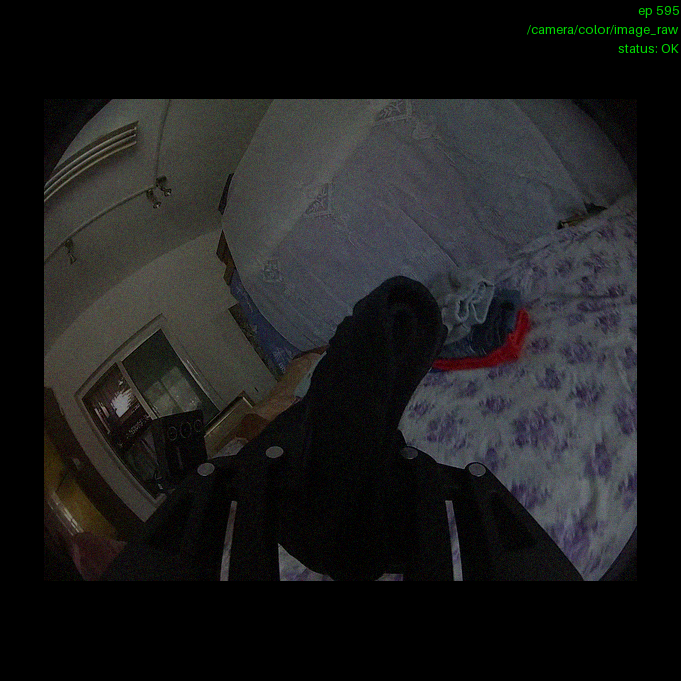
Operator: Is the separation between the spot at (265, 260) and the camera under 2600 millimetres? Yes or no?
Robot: Yes
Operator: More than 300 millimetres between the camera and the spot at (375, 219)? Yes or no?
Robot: Yes
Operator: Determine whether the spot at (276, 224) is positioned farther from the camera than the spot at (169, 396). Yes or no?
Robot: No
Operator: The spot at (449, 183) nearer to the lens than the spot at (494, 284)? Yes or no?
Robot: No
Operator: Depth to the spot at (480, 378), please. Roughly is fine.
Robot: 384 millimetres
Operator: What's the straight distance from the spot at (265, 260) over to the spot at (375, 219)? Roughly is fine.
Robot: 650 millimetres
